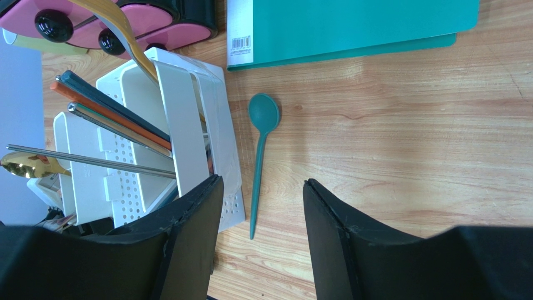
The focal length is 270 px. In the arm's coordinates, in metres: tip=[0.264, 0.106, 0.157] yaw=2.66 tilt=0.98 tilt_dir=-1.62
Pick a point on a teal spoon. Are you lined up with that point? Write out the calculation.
Teal spoon: at (263, 109)
Going straight down, the gripper lands at: (339, 162)
Offset right in the image: about -0.082 m
Offset up in the image: about 0.057 m
Image right, in the arm's axes = (cos(yaw), sin(yaw)) = (cos(2.66), sin(2.66)) = (-0.886, 0.463)
Image up, in the arm's axes = (-sin(yaw), cos(yaw)) = (-0.463, -0.886)
Move = offset right * image right + offset up * image up = -0.082 * (-0.886, 0.463) + 0.057 * (-0.463, -0.886) = (0.046, -0.088) m
Goal = tip + move = (0.264, 0.106) + (0.046, -0.088) = (0.310, 0.018) m
Length of the move = sqrt(0.046^2 + (-0.088)^2) = 0.099 m
Lined up (within 0.02 m)? 0.099 >= 0.02, so no
